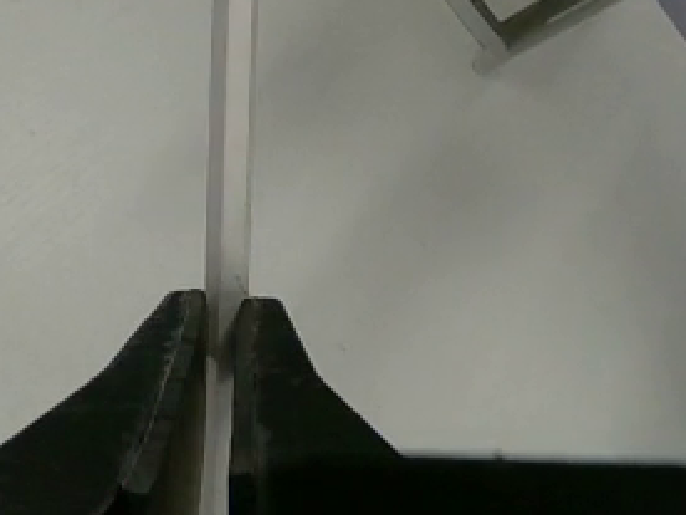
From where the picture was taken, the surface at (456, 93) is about 0.54 meters away.
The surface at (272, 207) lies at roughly 0.44 meters from the camera.
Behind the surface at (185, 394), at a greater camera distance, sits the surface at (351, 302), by 0.34 meters.
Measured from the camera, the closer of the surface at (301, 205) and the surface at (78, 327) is the surface at (78, 327).
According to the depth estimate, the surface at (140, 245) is 0.39 meters from the camera.
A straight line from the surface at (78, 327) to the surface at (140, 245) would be 0.05 meters long.
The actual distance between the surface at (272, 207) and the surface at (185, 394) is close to 0.33 meters.
